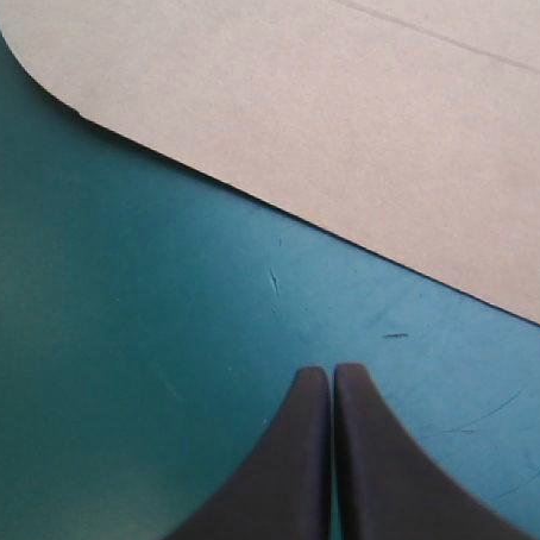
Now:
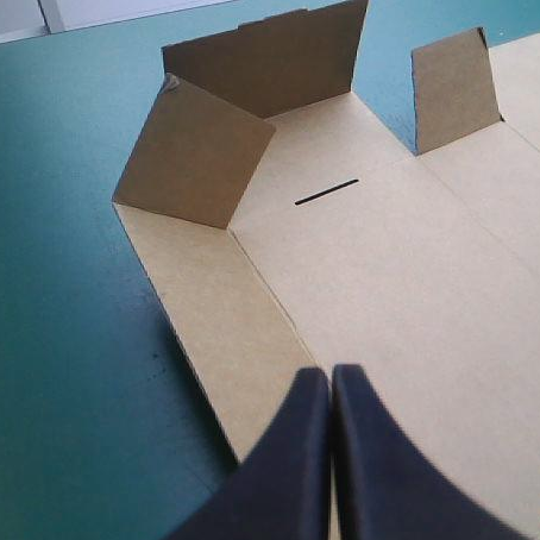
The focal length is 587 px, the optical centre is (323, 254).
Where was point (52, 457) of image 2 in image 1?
[39, 149]
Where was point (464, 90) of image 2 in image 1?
out of view
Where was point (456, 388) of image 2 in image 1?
out of view
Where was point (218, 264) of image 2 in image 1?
out of view
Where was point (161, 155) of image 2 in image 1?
out of view
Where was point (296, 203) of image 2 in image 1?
out of view
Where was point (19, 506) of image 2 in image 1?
[8, 206]
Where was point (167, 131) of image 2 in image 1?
out of view
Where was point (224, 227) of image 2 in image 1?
out of view
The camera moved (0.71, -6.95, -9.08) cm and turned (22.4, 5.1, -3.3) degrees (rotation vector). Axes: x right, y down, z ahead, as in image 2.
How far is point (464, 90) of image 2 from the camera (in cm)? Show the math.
Same point in image 1: out of view, so can't triangulate
Depth by eye ≈ 54.0 cm
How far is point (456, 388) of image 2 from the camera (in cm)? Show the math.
Same point in image 1: out of view, so can't triangulate
Depth by eye ≈ 37.3 cm
